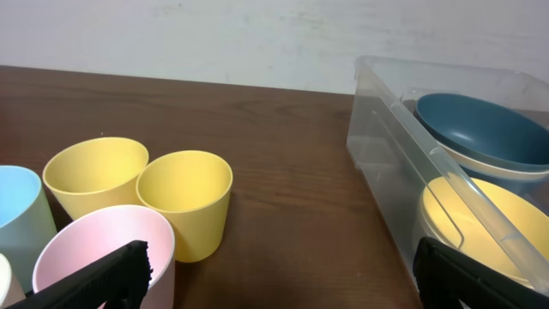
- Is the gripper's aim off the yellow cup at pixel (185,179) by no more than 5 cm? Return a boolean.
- False
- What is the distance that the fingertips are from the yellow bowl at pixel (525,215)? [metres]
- Roughly 0.298 m
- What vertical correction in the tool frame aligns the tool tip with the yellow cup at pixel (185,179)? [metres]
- Down: 0.070 m
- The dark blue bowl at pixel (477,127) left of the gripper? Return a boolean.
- False
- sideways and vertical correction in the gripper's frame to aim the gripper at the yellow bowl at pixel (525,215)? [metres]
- Right: 0.242 m, down: 0.098 m
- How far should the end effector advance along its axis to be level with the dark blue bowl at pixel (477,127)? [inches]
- Roughly 12.3 in
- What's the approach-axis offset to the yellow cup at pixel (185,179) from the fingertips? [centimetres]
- Roughly 16.4 cm
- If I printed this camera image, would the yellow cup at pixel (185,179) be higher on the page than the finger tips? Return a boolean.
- True
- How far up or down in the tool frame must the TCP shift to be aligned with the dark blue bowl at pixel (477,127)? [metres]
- Down: 0.070 m
